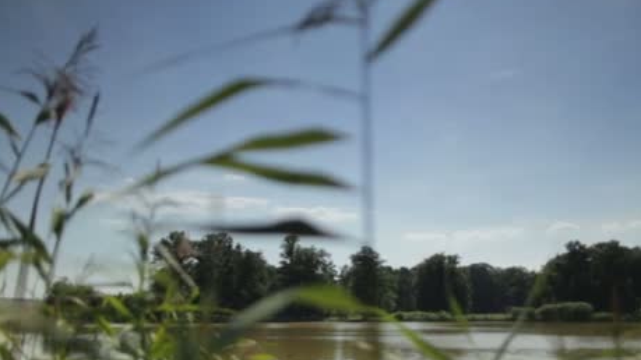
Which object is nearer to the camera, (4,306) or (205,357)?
(4,306)

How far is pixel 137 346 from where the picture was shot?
178cm

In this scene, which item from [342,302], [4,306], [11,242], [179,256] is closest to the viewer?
[342,302]

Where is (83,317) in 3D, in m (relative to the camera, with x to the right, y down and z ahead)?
(-0.85, 0.49, 1.80)

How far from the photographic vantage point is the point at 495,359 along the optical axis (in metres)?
1.12

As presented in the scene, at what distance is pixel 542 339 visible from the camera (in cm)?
2376

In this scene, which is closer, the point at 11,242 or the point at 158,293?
the point at 11,242

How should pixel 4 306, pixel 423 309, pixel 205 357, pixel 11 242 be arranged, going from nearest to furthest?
1. pixel 4 306
2. pixel 11 242
3. pixel 205 357
4. pixel 423 309

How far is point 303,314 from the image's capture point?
188 ft

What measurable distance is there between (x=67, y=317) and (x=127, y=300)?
354mm

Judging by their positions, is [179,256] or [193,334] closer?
[193,334]

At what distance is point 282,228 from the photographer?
1.97 ft

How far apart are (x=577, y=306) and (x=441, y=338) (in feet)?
63.8

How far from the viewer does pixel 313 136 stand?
2.05 ft

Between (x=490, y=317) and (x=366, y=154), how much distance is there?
6030 cm

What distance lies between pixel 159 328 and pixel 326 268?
217ft

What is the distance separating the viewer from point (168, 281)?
56.7 inches

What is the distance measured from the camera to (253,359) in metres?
1.88

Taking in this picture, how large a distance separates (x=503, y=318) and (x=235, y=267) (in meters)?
57.8

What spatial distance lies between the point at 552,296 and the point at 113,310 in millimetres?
59241

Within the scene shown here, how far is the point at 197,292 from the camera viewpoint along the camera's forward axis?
1.97 meters

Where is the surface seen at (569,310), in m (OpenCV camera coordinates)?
(20.34, 10.68, 38.41)

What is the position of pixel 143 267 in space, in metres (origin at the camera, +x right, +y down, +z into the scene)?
(-0.66, 0.33, 1.87)
